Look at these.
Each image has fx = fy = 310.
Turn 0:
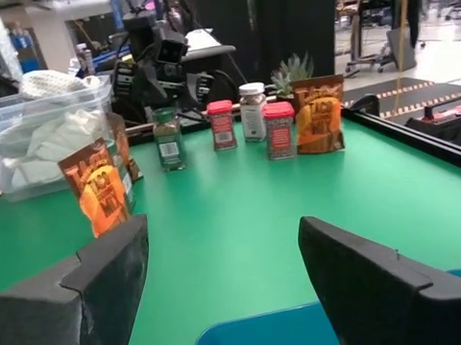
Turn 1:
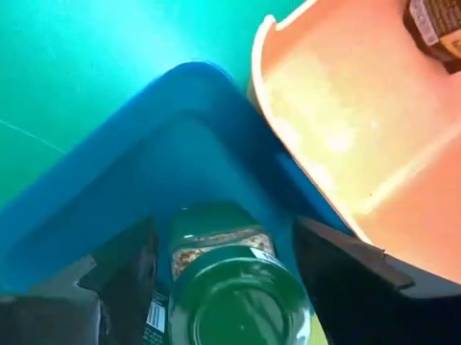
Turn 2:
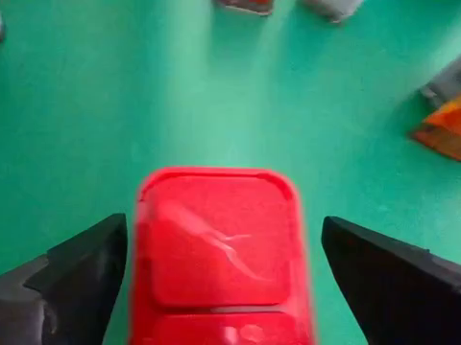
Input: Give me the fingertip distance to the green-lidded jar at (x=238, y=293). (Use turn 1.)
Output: 0.9 inches
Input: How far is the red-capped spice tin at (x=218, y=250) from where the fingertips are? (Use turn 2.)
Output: 1.0 inches
